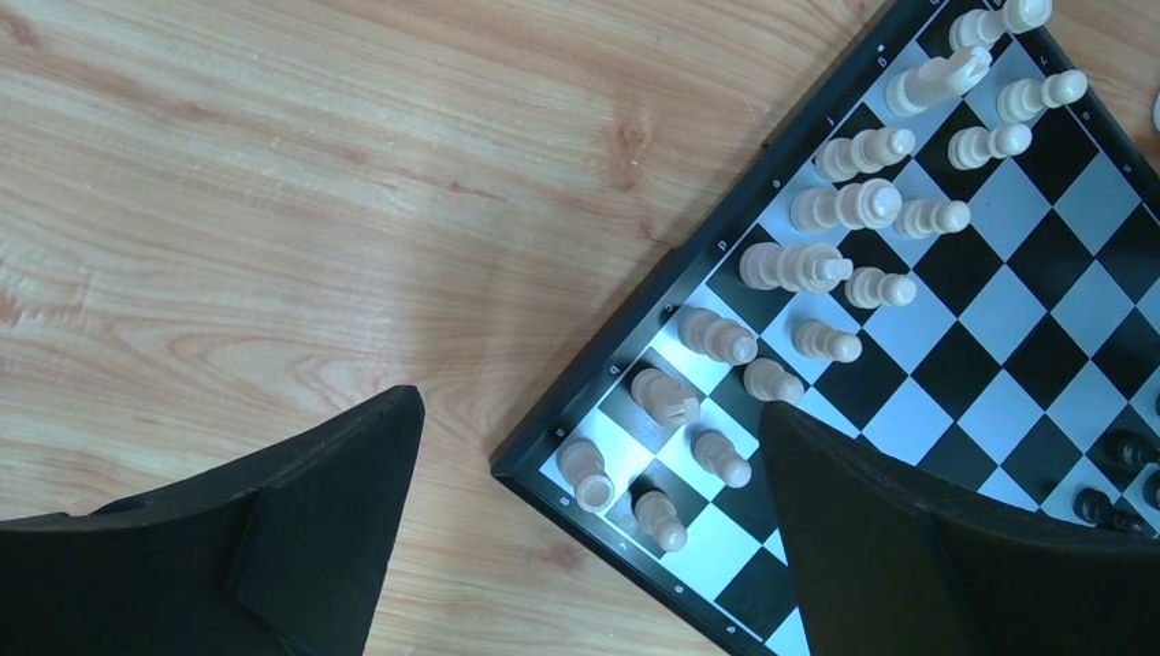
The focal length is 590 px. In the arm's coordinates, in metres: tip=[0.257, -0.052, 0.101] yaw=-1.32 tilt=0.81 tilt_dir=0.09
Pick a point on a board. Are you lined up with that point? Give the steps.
Board: pixel (996, 379)
Where the gripper would land if it went straight down: (551, 361)
Offset right in the image ≈ 0.193 m
Offset up in the image ≈ -0.006 m
Image right, in the arm's axes = (cos(yaw), sin(yaw)) = (cos(-1.32), sin(-1.32)) = (0.248, -0.969)
Image up, in the arm's axes = (-sin(yaw), cos(yaw)) = (0.969, 0.248)
Move = offset right × image right + offset up × image up = 0.193 × (0.248, -0.969) + (-0.006) × (0.969, 0.248) = (0.042, -0.189) m
New position = tip + move = (0.257, -0.052) + (0.042, -0.189) = (0.299, -0.241) m
Distance to move = √(0.042² + (-0.189)²) = 0.194 m
Lined up (within 0.02 m)? 0.194 ≥ 0.02, so no
